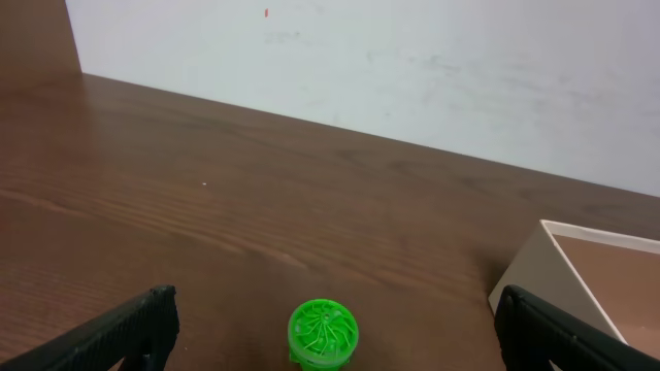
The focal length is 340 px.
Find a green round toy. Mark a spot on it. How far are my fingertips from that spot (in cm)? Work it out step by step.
Where the fingertips would meet: at (329, 304), depth ≈ 9.5 cm
Green round toy: at (322, 323), depth ≈ 24.5 cm
Ahead = object depth − fingertip depth = 24.5 − 9.5 = 15.0 cm
Right of the fingertips ≈ -0.7 cm
Down from the fingertips ≈ 6.7 cm
Total distance = √(ahead² + right² + down²) = √(15.0² + (-0.7)² + 6.7²) = 16.4 cm
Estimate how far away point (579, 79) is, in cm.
51.6
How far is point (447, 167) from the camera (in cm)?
55.2
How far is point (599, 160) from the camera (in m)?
0.58
